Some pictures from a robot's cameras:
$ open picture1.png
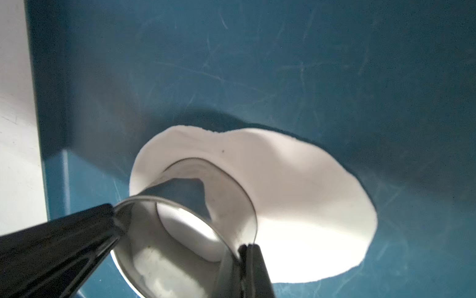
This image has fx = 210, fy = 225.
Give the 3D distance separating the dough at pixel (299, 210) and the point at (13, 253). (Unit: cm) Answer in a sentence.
A string stretched from the dough at pixel (299, 210) to the point at (13, 253) would measure 11.2 cm.

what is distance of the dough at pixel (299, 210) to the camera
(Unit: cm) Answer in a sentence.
The image puts the dough at pixel (299, 210) at a depth of 10.3 cm.

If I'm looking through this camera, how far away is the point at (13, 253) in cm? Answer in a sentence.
The point at (13, 253) sits 7.6 cm from the camera.

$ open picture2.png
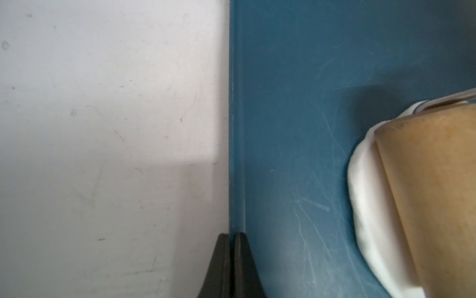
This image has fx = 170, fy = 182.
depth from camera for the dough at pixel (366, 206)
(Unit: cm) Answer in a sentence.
The distance between the camera and the dough at pixel (366, 206) comes out to 9.3 cm.

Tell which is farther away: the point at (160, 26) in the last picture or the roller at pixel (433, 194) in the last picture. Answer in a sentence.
Comparing how far the point at (160, 26) in the last picture and the roller at pixel (433, 194) in the last picture are from the camera, the farther is the point at (160, 26) in the last picture.

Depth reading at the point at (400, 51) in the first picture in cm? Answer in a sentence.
Along the camera's viewing axis, the point at (400, 51) in the first picture is 7.1 cm out.

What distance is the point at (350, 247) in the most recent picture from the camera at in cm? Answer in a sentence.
The point at (350, 247) in the most recent picture has a depth from the camera of 9.6 cm.

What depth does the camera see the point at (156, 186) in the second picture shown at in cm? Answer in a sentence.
The distance between the camera and the point at (156, 186) in the second picture shown comes out to 9.9 cm.

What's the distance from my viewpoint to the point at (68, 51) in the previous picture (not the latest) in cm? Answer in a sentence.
Relative to the camera, the point at (68, 51) in the previous picture (not the latest) sits at a depth of 11.5 cm.

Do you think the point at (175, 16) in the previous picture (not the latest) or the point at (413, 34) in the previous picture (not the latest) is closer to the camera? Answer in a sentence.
Out of the point at (175, 16) in the previous picture (not the latest) and the point at (413, 34) in the previous picture (not the latest), closest to the camera is the point at (413, 34) in the previous picture (not the latest).

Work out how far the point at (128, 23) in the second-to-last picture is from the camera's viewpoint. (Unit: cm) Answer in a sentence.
The range from the camera to the point at (128, 23) in the second-to-last picture is 9.9 cm.

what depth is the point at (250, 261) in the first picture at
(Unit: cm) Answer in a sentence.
The distance from the camera to the point at (250, 261) in the first picture is 8.4 cm.

